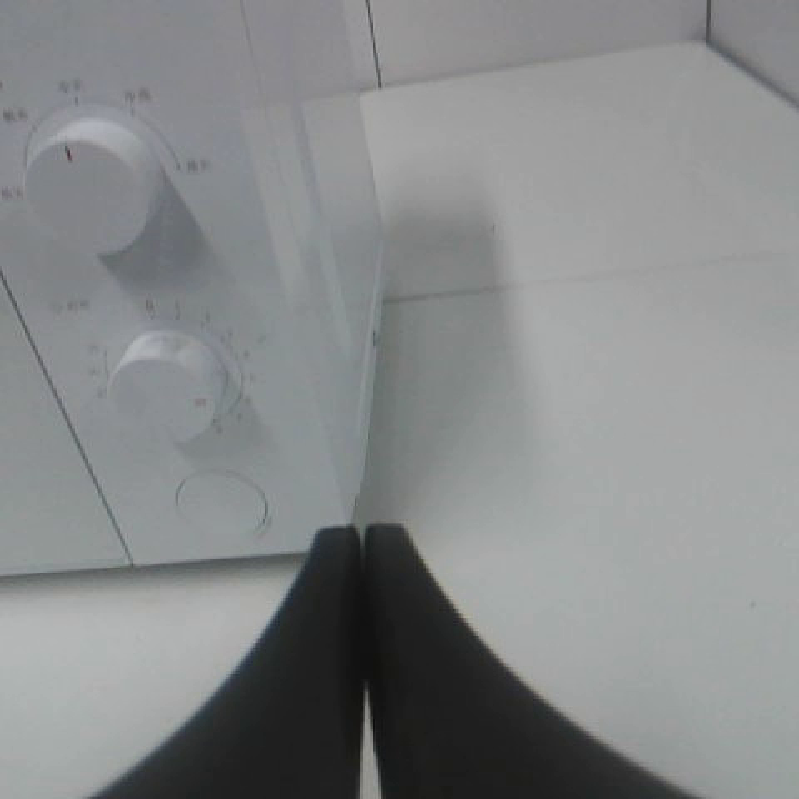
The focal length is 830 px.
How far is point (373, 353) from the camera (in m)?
0.439
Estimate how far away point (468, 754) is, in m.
0.065
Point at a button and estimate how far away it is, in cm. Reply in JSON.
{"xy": [222, 501], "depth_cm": 32.4}
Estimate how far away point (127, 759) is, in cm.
28.6
